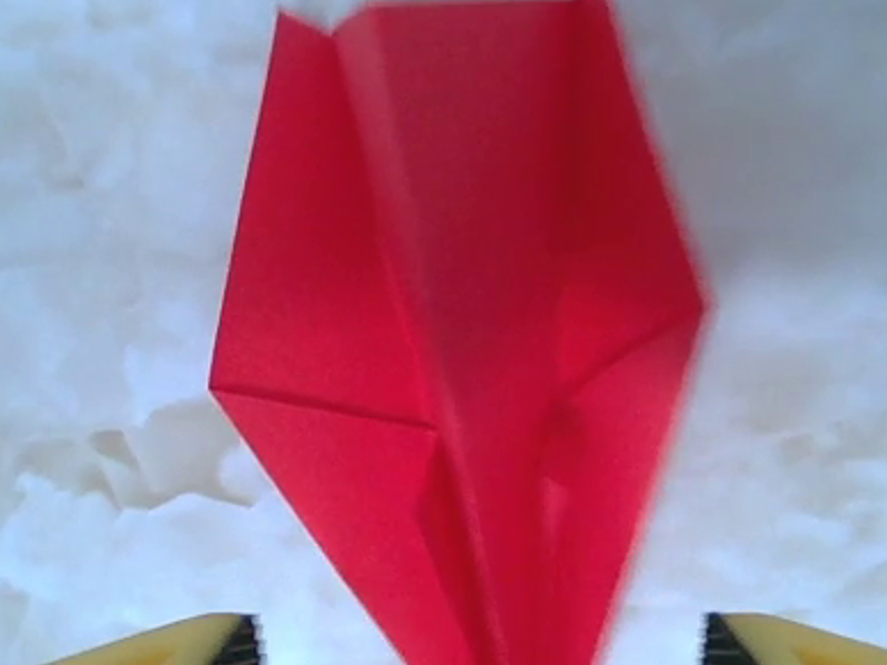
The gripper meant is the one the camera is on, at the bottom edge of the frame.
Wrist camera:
Measure the gap from the fingertips to the red paper plane @ column 458, row 334. In metres, please. Answer in JSON.

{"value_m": 0.096}

